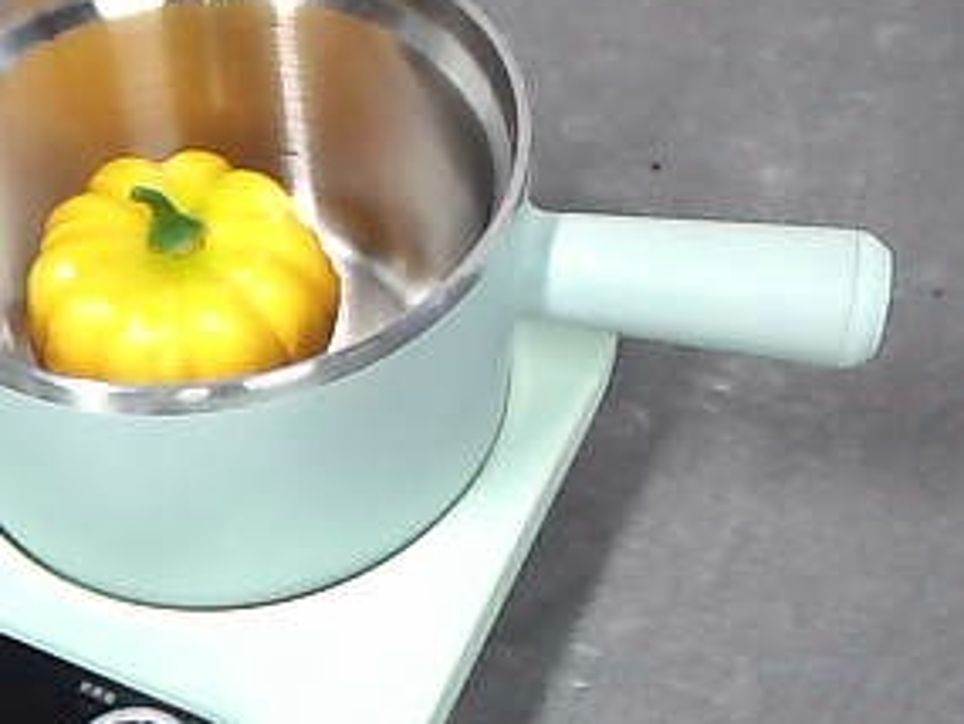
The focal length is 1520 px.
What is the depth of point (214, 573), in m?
0.365
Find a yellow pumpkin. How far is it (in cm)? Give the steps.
Position in the image: (180, 268)
Opposite edges: (29, 277), (330, 259)
Apparent span = √((330 − 29)² + (277 − 259)²) = 302 px
Actual span ≈ 7.6 cm
Depth = focal length × actual span / apparent span = 1520 × 7.6 / 302 = 38.3 cm
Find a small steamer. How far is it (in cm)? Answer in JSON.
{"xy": [201, 451], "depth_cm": 32.4}
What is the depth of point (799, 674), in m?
0.418
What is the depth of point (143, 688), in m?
0.367
